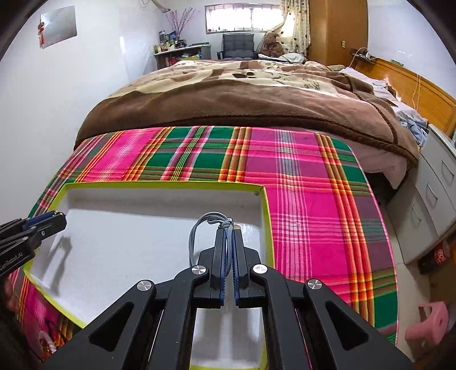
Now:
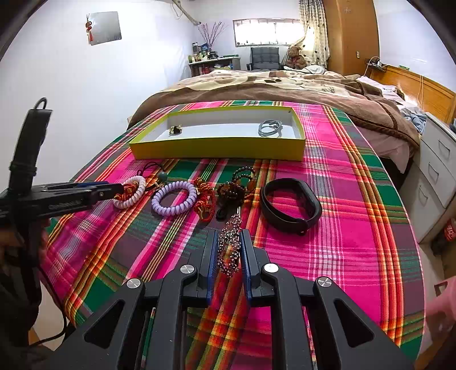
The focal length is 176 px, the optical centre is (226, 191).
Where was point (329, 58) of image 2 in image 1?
[310, 46]
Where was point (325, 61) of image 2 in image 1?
[304, 49]
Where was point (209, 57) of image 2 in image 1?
[176, 46]
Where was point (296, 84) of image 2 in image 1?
[272, 79]
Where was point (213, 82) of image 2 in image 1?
[169, 80]
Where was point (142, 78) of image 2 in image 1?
[99, 77]
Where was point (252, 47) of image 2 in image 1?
[224, 34]
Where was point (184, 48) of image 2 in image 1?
[149, 39]
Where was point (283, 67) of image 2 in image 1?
[257, 56]
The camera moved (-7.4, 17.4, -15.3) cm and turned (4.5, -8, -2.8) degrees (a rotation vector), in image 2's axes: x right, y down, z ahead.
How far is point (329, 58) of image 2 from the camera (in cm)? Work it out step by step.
Same point in image 1: (310, 46)
Lens distortion: too large to triangulate
Depth by eye ≈ 175.4 cm
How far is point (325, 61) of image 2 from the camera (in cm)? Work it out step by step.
Same point in image 1: (304, 49)
Lens distortion: too large to triangulate
Depth by eye ≈ 184.7 cm
